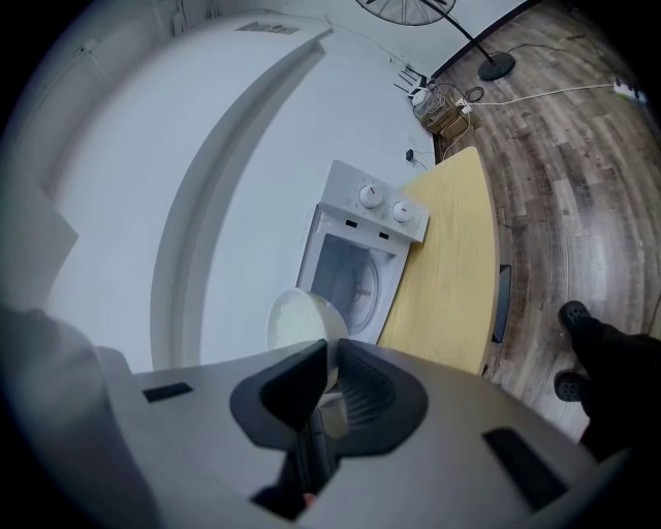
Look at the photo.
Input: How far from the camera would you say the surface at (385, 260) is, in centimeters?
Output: Roughly 39.4 centimeters.
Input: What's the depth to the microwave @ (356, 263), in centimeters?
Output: About 52.2 centimeters.
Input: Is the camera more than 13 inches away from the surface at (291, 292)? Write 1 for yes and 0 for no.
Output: 0
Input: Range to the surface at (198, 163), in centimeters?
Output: 48.6 centimeters, roughly.
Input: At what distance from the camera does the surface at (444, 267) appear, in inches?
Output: It's roughly 11.1 inches from the lens.
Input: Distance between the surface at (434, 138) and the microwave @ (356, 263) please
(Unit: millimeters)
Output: My estimate is 1629 millimeters.
